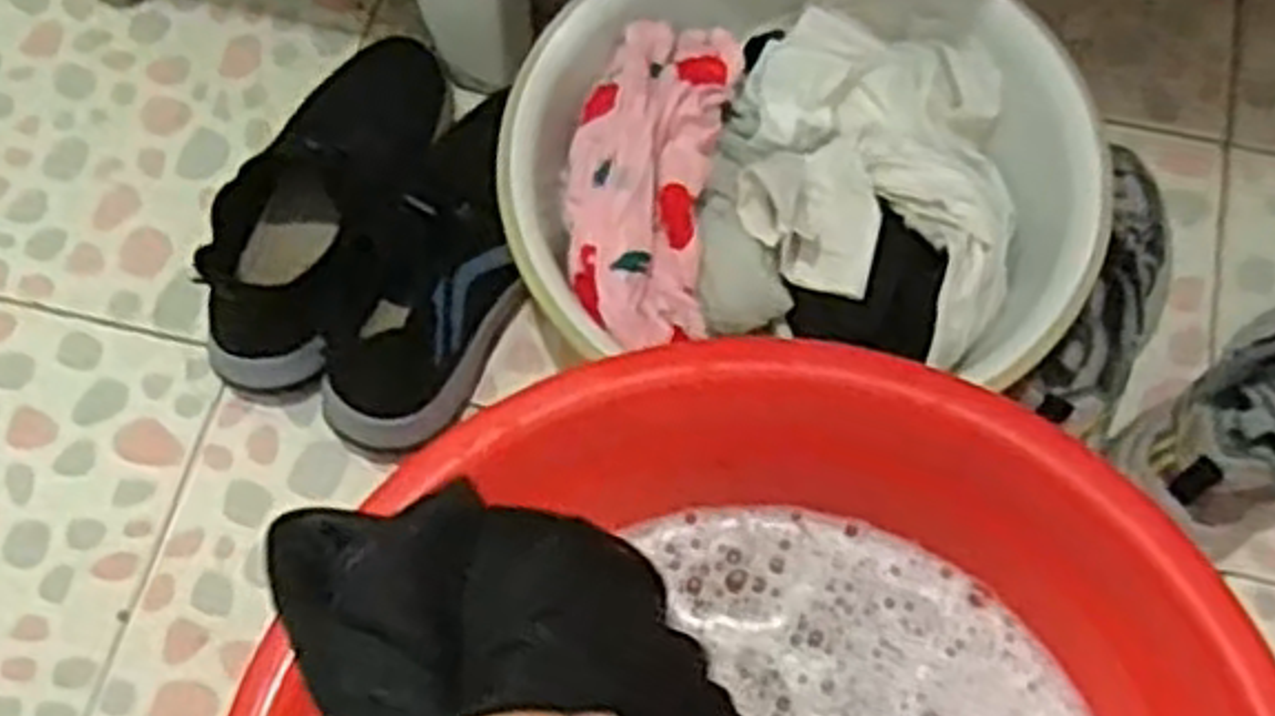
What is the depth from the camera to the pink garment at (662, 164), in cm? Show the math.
Opposite edges: (666, 23), (622, 348)
Actual size across the view ≈ 18.7 cm
Size in pixels = √((666 − 622)² + (348 − 23)²) = 328 px
Focal length ≈ 1310 px
Depth = focal length × actual size / size in pixels = 1310 × 18.7 / 328 = 74.7 cm
